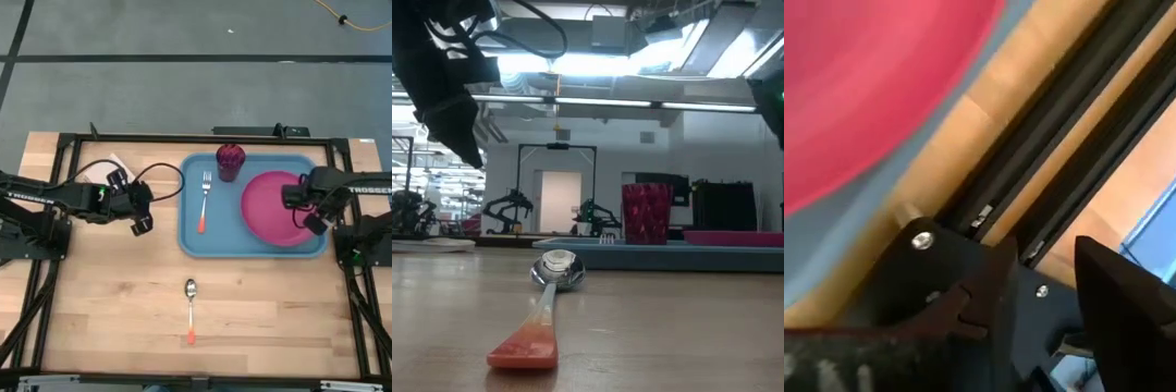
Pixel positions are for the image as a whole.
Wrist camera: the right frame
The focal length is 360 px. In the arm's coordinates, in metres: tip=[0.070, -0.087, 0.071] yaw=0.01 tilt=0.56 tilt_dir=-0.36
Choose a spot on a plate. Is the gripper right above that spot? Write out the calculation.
Plate: at (797, 98)
Spot straight below the gripper: (943, 148)
Offset right in the picture ≈ -0.055 m
Offset up in the picture ≈ 0.035 m
Picture right, in the arm's axes = (cos(yaw), sin(yaw)) = (cos(0.01), sin(0.01)) = (1.000, 0.010)
Picture up, in the arm's axes = (-sin(yaw), cos(yaw)) = (-0.010, 1.000)
Move = offset right × picture right + offset up × picture up = -0.055 × (1.000, 0.010) + 0.035 × (-0.010, 1.000) = (-0.055, 0.034) m
New position = tip + move = (0.070, -0.087) + (-0.055, 0.034) = (0.015, -0.053) m
Distance to move = √((-0.055)² + 0.034²) = 0.065 m
Lined up (within 0.02 m)? 0.065 ≥ 0.02, so no
